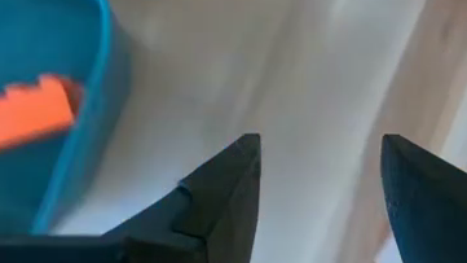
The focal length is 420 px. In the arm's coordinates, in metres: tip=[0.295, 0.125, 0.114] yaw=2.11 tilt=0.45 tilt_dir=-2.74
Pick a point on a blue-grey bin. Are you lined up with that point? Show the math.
Blue-grey bin: pixel (16, 66)
Spot straight below the gripper: (293, 139)
Gap right in the picture ≈ -0.152 m
Gap up in the picture ≈ 0.041 m
Picture right, in the arm's axes = (cos(yaw), sin(yaw)) = (cos(2.11), sin(2.11)) = (-0.513, 0.858)
Picture up, in the arm's axes = (-sin(yaw), cos(yaw)) = (-0.858, -0.513)
Move = gap right · picture right + gap up · picture up = -0.152 · (-0.513, 0.858) + 0.041 · (-0.858, -0.513) = (0.043, -0.151) m
New position = tip + move = (0.295, 0.125) + (0.043, -0.151) = (0.338, -0.026) m
Length of the move = √(0.043² + (-0.151)²) = 0.157 m
Lined up (within 0.02 m)? 0.157 ≥ 0.02, so no
